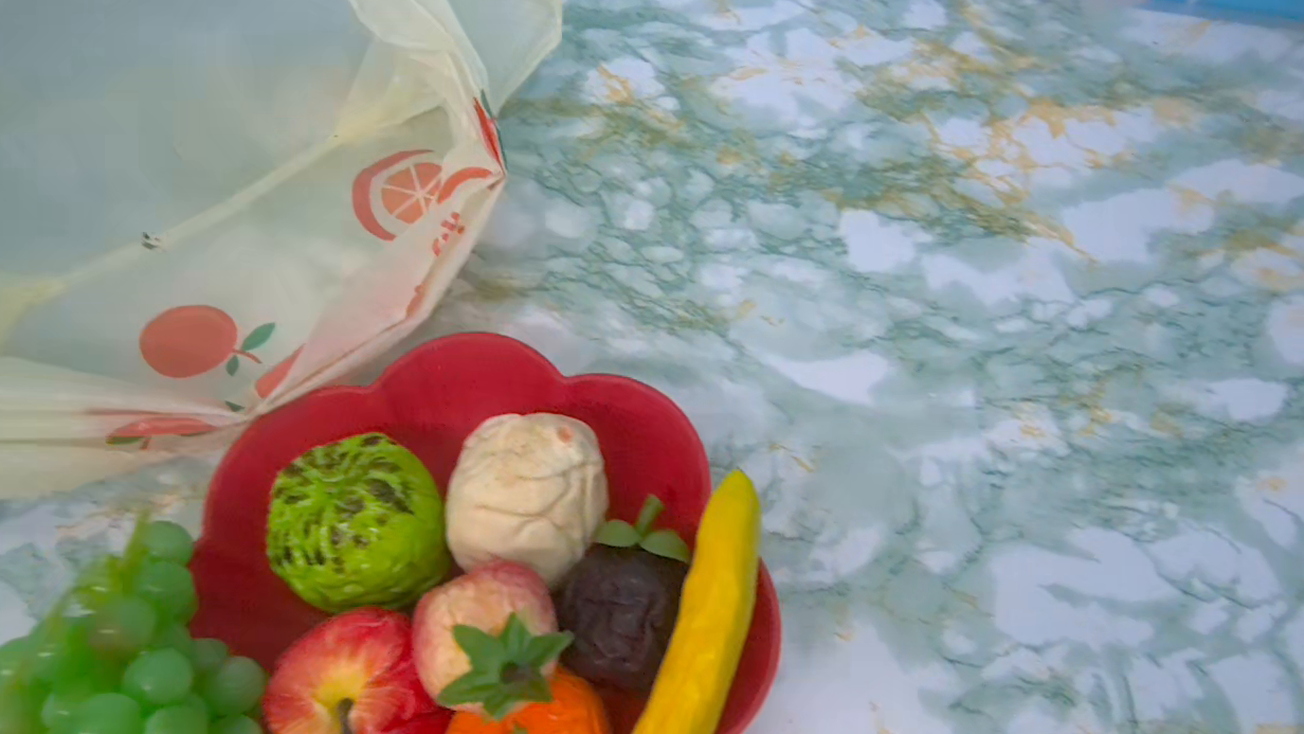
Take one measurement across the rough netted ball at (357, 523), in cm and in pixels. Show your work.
Physical span ~ 6.9 cm
Edge pixels: (265, 538), (443, 511)
Apparent span = sqrt((443 - 265)**2 + (538 - 511)**2) = 180 px
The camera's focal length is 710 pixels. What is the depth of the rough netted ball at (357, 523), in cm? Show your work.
Distance = focal length * physical span / apparent span = 710 * 6.9 / 180 = 27.2 cm
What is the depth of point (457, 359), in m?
0.326
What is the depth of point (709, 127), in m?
0.443
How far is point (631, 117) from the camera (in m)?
0.445
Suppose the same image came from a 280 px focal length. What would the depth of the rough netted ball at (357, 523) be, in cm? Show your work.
Distance = focal length * physical span / apparent span = 280 * 6.9 / 180 = 10.7 cm
